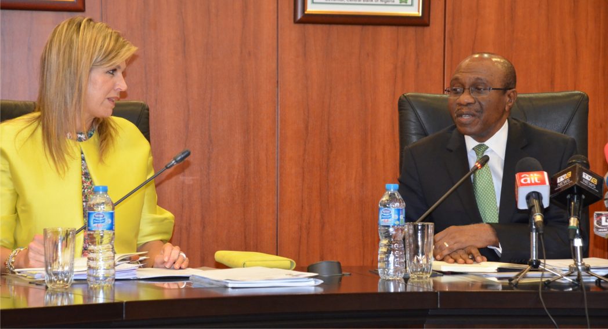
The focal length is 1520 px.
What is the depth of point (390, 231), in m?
3.446
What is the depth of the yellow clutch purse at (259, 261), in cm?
353.2
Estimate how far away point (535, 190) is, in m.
3.225
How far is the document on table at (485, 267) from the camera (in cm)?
350.1
